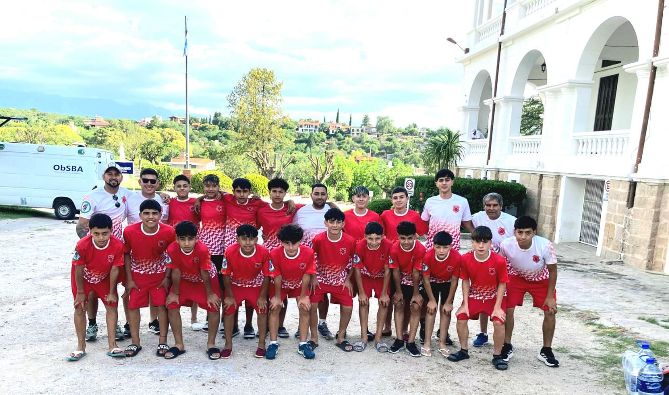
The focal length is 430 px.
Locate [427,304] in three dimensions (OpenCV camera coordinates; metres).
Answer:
(1.02, 1.19, 4.72)

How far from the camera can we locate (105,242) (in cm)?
416

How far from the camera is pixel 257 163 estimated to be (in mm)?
32250

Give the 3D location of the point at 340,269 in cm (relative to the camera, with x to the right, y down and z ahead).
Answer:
(7, 79, 471)

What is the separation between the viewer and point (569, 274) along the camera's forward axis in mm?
8500

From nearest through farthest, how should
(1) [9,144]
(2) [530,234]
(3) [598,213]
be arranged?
1. (2) [530,234]
2. (3) [598,213]
3. (1) [9,144]

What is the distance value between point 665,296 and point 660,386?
4446 millimetres

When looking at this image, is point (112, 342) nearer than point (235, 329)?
Yes

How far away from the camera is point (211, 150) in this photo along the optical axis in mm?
36781

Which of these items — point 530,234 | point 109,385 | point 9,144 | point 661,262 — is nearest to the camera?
point 109,385

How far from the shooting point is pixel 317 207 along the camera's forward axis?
16.7 feet

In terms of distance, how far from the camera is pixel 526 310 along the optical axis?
6.38 meters

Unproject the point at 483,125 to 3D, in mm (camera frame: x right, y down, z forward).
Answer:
(6771, -3259, 19359)

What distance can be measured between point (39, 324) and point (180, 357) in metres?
2.20

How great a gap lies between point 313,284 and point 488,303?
1.82 m

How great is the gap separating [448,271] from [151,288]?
3.10m

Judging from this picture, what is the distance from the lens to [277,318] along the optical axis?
14.6 ft

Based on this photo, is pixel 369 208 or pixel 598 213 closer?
pixel 598 213

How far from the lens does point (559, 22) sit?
1223 centimetres

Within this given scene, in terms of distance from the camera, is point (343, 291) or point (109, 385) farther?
point (343, 291)

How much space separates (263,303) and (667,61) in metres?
9.46

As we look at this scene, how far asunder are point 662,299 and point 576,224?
5361 millimetres

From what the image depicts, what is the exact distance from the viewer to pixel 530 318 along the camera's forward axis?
19.6 feet
